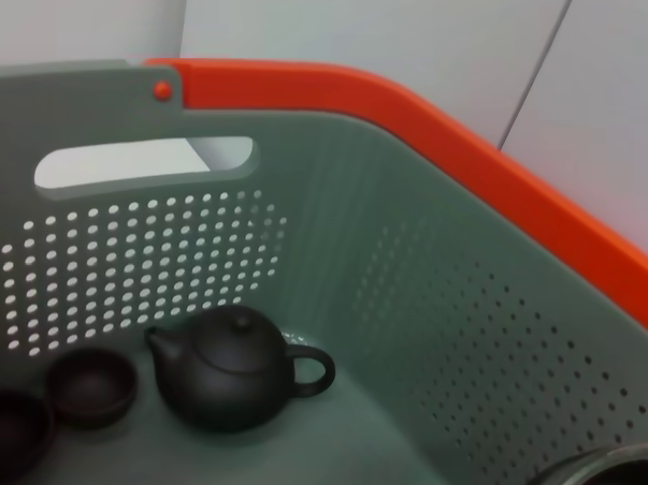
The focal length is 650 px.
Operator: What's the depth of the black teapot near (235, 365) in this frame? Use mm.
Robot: 357 mm
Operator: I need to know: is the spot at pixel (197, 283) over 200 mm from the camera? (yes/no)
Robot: yes
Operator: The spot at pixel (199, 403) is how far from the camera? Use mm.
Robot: 354 mm
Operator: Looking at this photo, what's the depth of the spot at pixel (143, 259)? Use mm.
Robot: 359 mm
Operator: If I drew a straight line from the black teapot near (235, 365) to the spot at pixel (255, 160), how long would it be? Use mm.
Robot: 114 mm
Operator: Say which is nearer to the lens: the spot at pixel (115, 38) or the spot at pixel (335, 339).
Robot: the spot at pixel (335, 339)
